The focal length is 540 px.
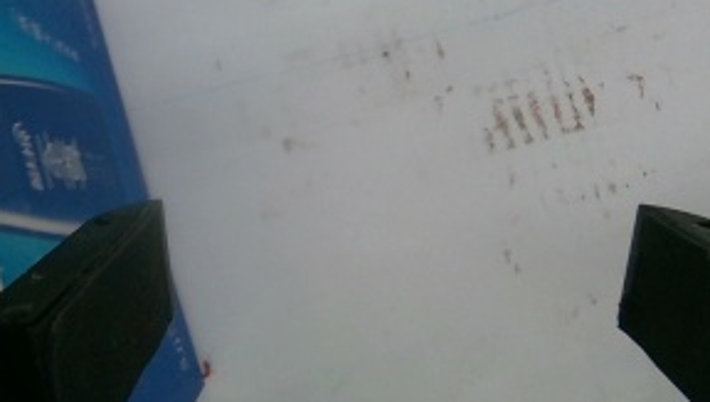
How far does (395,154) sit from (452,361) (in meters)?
0.126

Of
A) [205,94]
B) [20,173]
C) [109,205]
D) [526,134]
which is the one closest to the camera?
[20,173]

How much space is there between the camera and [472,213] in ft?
1.037

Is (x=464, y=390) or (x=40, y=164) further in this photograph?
(x=464, y=390)

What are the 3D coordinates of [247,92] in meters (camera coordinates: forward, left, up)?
(0.299, 0.060, 0.061)

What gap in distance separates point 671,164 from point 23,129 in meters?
0.340

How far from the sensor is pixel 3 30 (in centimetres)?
16.4

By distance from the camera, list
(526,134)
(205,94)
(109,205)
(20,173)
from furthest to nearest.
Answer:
(526,134) → (205,94) → (109,205) → (20,173)

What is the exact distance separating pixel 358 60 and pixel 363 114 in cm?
3.1

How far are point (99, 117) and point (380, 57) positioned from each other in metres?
0.153

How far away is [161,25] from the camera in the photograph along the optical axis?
29.2 cm

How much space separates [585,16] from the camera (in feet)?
1.046

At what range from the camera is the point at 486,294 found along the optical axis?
31.9 centimetres

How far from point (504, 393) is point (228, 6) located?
0.906 feet

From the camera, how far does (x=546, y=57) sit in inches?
12.48

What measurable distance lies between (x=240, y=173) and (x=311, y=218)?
48mm

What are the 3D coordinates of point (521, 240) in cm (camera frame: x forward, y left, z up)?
(32.0, -9.8, -2.3)

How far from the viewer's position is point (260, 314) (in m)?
0.305

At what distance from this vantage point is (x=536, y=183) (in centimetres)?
32.0

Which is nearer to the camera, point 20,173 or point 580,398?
point 20,173

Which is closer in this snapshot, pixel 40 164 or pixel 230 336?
pixel 40 164

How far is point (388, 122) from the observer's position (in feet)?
1.011

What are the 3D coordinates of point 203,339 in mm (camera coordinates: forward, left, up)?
(303, 86, -78)
